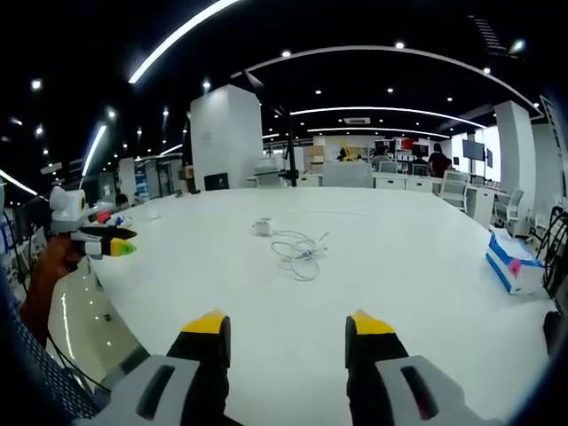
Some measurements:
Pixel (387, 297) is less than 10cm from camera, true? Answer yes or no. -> No.
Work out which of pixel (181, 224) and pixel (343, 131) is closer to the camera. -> Between pixel (181, 224) and pixel (343, 131), the one closer to the camera is pixel (181, 224).
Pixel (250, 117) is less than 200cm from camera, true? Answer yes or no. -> No.
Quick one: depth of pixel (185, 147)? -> The range from the camera to pixel (185, 147) is 316cm.
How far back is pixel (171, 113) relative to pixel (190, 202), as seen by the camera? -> In this image, pixel (171, 113) is behind pixel (190, 202) by roughly 227cm.
